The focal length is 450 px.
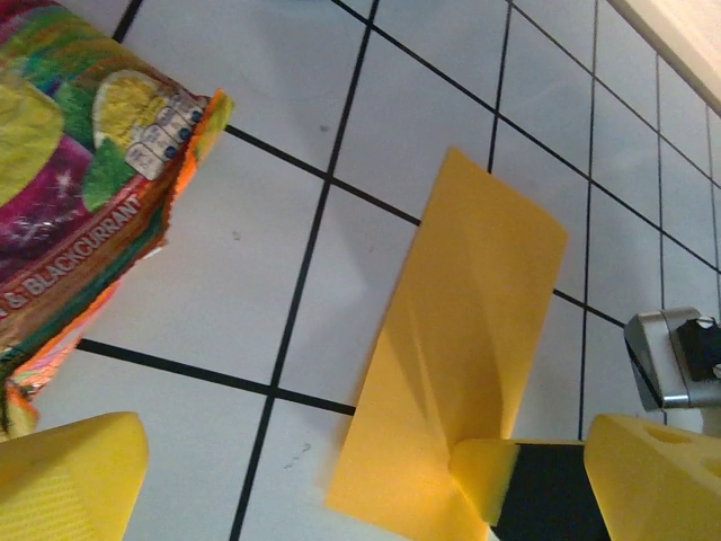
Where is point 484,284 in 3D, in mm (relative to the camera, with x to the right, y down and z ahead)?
(71, 6, 251)

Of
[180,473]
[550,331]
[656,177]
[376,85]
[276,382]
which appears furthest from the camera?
[656,177]

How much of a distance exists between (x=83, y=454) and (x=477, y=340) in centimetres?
19.9

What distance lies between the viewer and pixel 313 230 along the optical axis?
201 mm

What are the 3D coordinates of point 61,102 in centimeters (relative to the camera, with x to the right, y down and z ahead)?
(-8.7, -5.0, 13.0)

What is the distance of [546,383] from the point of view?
0.26m

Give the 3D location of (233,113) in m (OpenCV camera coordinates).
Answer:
(-0.054, -0.069, 0.192)

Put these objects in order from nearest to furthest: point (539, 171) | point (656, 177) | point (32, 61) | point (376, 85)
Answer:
point (32, 61)
point (376, 85)
point (539, 171)
point (656, 177)

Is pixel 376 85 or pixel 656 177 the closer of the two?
pixel 376 85

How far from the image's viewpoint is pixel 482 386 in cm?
23.7

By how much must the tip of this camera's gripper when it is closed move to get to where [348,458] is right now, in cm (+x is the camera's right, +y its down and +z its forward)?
(-0.6, 4.5, 9.6)

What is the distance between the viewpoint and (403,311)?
219mm

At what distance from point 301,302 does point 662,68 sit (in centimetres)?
46.4

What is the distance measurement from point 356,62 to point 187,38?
8.6cm

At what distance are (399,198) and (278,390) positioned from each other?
0.372ft

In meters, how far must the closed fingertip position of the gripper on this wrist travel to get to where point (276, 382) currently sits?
0.09

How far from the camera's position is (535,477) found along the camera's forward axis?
171 mm

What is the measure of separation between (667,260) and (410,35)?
0.28m

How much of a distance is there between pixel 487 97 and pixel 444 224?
103 mm

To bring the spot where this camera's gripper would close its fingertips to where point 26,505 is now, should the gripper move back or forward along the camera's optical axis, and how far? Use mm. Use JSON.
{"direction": "back", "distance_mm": 32}

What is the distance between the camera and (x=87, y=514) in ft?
0.25

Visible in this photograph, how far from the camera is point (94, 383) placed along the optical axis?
147 mm

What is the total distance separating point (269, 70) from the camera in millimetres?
206

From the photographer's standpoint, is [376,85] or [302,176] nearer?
[302,176]

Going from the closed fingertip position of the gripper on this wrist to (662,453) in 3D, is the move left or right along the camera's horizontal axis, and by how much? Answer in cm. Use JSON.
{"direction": "right", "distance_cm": 4.9}

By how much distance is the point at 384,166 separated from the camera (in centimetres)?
23.0

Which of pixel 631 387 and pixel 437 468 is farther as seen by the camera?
pixel 631 387
